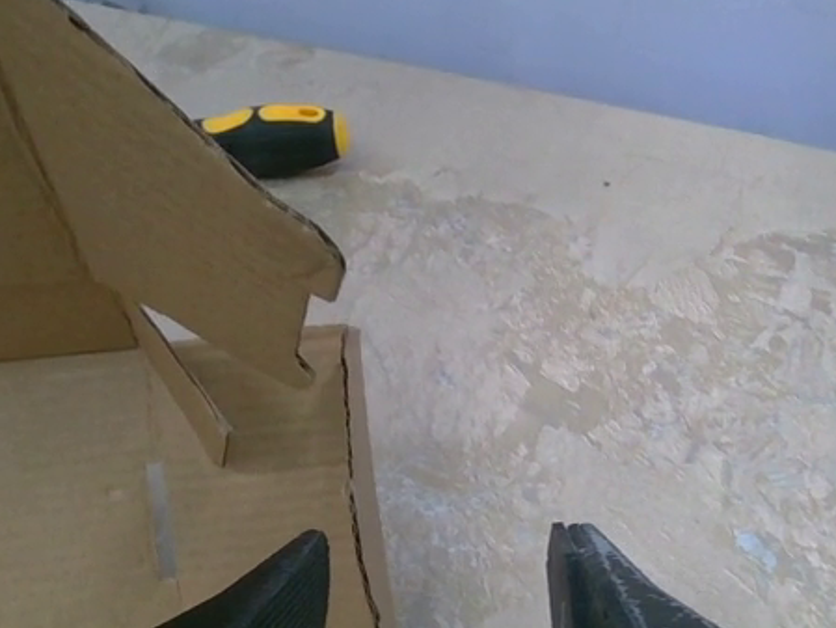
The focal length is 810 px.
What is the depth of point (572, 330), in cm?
30.3
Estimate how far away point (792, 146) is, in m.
0.40
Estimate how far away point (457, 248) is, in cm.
33.5
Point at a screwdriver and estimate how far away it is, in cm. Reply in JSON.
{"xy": [280, 140], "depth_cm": 35.1}
